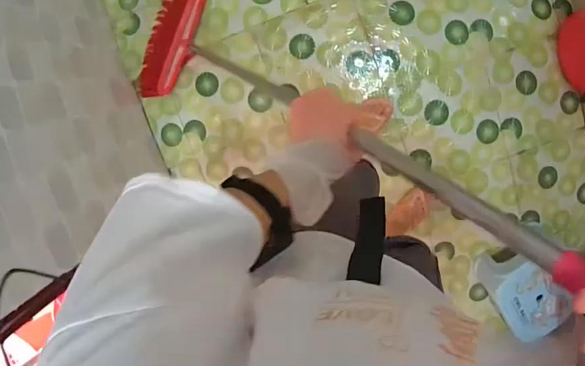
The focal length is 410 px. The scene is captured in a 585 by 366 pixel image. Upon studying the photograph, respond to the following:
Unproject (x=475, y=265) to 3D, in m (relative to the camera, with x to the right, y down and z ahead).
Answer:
(0.581, 0.268, 1.191)

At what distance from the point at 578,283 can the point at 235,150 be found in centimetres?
107.7

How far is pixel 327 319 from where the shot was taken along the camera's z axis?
0.690 ft

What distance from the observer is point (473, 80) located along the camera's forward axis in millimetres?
1081

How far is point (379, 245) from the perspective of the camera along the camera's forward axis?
422mm

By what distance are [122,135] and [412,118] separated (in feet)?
2.77

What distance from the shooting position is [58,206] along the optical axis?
757 mm

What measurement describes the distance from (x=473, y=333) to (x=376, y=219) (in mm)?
266

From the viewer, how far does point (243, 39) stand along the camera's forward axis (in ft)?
3.71

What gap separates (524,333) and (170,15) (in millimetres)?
1442

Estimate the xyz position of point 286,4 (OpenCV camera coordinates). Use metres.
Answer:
(-0.017, -0.508, 1.089)

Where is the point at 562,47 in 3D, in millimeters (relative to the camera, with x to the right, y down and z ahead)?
(833, -409, 1002)

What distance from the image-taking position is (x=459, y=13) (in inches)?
40.76

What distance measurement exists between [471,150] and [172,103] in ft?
3.05

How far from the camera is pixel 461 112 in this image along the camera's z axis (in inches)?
43.58

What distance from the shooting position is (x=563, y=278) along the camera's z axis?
0.769 feet

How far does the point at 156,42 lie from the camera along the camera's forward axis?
3.765 ft

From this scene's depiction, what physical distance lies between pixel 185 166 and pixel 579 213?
1302 millimetres
